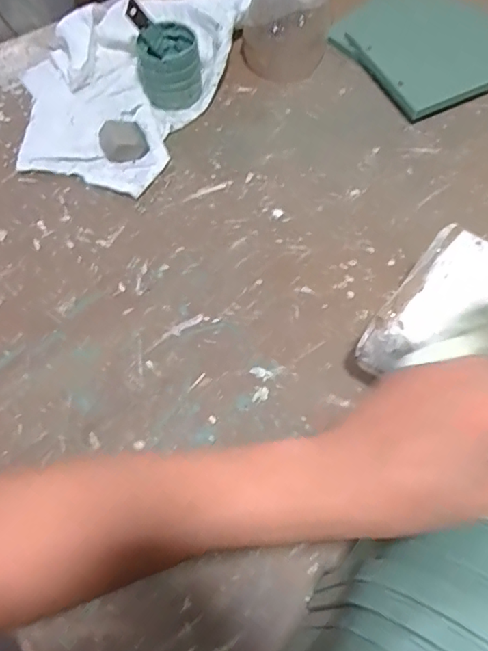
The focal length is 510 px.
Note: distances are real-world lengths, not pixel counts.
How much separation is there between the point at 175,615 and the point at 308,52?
581mm

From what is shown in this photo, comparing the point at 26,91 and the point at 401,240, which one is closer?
the point at 401,240

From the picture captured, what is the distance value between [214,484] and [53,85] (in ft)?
1.748

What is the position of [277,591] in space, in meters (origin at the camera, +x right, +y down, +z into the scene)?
(0.024, 0.195, 0.372)

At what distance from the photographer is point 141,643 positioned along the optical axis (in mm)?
357

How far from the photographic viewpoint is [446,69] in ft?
1.928

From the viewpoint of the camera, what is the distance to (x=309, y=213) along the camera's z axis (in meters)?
0.512

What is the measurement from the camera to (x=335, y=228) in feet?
1.657

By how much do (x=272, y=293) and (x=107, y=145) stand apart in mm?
231

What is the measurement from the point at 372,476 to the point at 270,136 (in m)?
0.436

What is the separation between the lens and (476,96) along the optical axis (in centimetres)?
57.4

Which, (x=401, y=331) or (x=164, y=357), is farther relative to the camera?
(x=164, y=357)

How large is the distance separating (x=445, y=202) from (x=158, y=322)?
0.317 m

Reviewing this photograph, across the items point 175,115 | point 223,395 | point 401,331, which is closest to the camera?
point 401,331

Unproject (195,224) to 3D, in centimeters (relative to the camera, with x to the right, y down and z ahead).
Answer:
(-4.9, -10.1, 50.7)

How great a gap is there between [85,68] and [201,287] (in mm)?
289

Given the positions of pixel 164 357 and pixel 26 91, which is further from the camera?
pixel 26 91

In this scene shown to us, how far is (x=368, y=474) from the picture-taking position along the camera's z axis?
8.90 inches

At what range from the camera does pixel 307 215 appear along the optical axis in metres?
0.512

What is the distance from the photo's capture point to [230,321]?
0.464m

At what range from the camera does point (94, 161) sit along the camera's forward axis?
536 mm

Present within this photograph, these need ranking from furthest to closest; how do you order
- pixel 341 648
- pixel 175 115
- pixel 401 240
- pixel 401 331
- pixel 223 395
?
1. pixel 175 115
2. pixel 401 240
3. pixel 223 395
4. pixel 401 331
5. pixel 341 648

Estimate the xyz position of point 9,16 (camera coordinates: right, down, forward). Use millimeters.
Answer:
(-612, -807, 1322)
